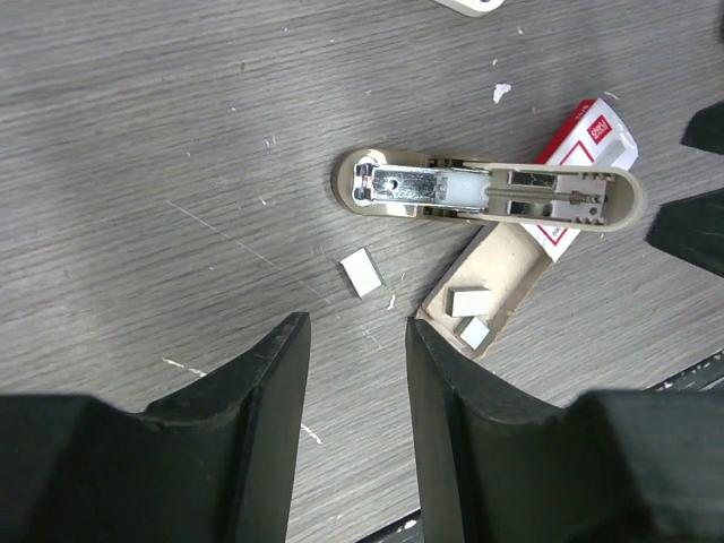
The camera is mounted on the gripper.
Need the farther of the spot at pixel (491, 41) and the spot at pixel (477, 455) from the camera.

the spot at pixel (491, 41)

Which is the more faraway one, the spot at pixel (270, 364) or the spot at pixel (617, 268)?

the spot at pixel (617, 268)

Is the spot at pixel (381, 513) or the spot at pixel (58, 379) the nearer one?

the spot at pixel (58, 379)

